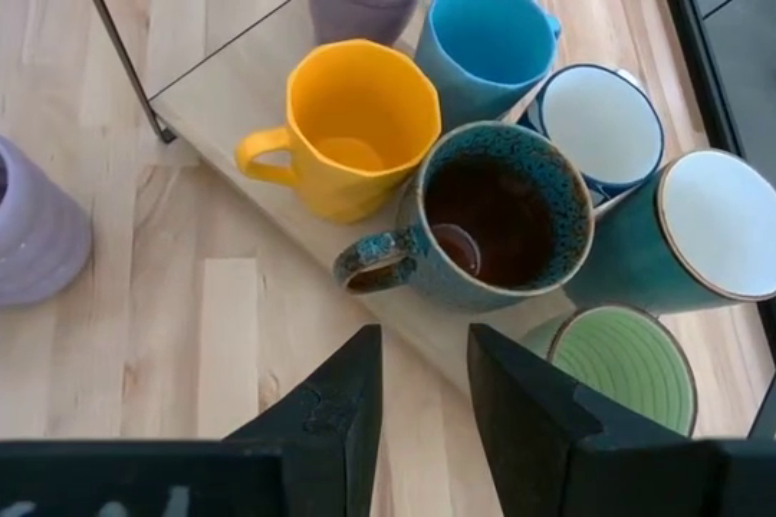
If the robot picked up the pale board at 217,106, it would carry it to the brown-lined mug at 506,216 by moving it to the right in the frame.
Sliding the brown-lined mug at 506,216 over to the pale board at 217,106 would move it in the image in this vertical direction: up.
